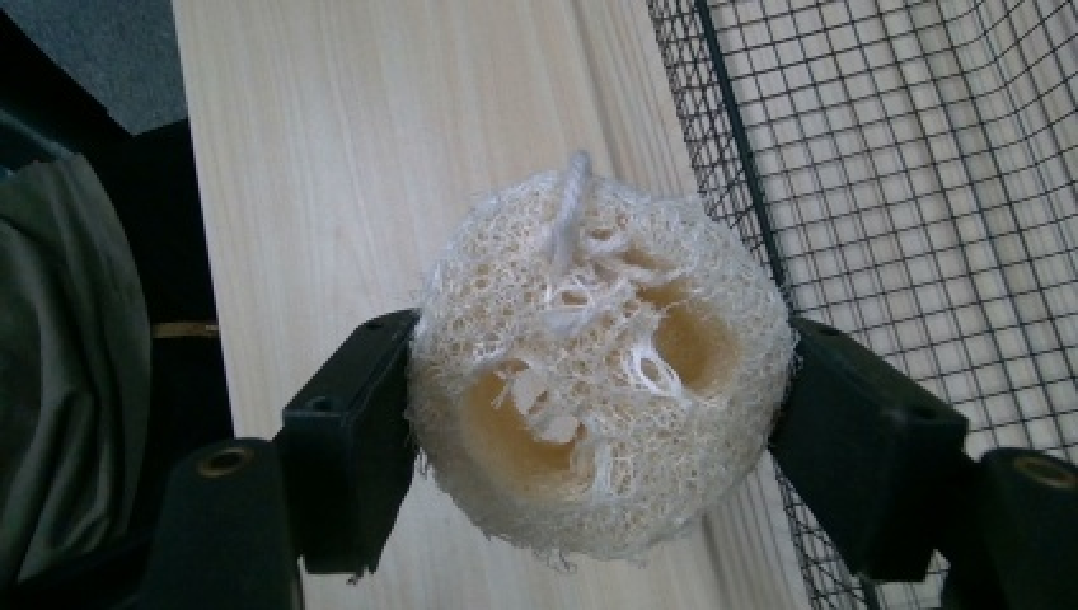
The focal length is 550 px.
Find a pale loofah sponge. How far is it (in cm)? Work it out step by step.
Pixel: (603, 344)
Edge pixels: (523, 544), (660, 202)
Span in pixels = √((660 - 523)² + (544 - 202)²) = 368 px
Real span ≈ 5.0 cm
Distance from the camera = focal length · real span / span in pixels = 550 · 5.0 / 368 = 7.5 cm
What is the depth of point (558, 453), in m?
0.076
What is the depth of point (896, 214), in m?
0.250
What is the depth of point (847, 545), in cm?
7.1
